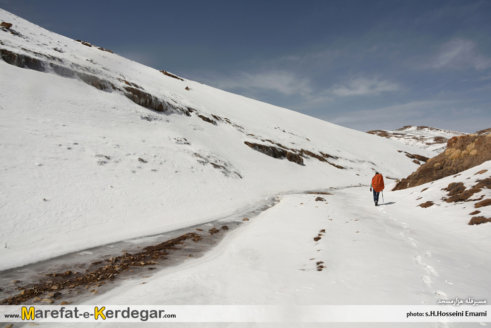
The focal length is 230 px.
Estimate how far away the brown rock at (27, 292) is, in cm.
425.0
